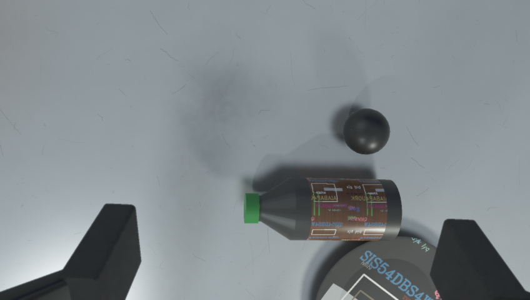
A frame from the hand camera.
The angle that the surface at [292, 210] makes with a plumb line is 55 degrees.
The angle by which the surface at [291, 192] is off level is 58 degrees.
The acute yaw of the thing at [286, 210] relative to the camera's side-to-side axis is 3 degrees.
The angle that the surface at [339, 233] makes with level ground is 30 degrees.
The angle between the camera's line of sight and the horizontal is 77 degrees.
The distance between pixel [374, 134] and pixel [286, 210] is 11 centimeters.
